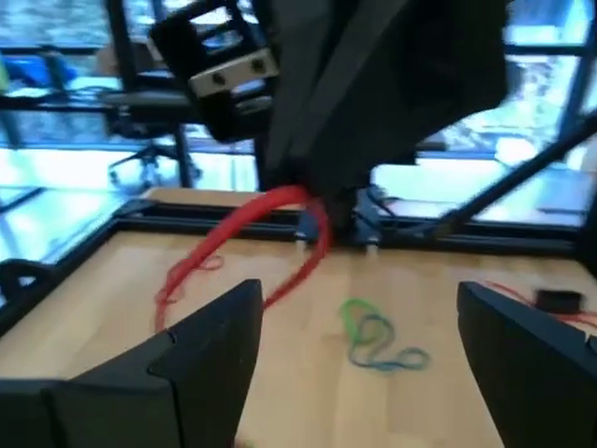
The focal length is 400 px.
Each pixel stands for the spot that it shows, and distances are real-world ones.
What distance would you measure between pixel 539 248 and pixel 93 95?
2062 millimetres

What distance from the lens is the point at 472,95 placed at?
0.12 m

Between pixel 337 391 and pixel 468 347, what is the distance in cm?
31.7

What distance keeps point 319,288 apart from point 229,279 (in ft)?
0.40

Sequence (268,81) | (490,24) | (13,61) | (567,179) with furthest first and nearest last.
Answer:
(567,179) → (13,61) → (268,81) → (490,24)

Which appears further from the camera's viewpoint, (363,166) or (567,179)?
(567,179)

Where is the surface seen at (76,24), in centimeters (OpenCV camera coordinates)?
(-175.1, -157.6, 321.4)

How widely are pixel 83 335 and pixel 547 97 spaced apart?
349.0 centimetres

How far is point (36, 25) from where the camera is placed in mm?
3245

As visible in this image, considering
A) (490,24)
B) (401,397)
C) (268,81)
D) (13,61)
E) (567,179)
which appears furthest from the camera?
(567,179)

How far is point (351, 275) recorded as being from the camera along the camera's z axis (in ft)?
1.81

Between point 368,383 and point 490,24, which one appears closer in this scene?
point 490,24

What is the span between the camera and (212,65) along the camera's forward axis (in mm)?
172

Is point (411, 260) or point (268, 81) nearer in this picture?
point (268, 81)

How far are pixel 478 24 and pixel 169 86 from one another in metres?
0.98

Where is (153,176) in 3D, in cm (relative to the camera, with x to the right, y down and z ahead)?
(-108.9, -36.0, 306.0)

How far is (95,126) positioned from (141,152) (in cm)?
76.4

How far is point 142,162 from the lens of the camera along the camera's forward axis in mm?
3130

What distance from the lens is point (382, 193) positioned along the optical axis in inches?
27.86

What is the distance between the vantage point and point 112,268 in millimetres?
579

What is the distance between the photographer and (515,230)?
2.006 feet

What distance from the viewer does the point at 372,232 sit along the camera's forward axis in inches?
24.01

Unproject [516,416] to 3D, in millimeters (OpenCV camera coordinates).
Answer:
(43, 38, 76)
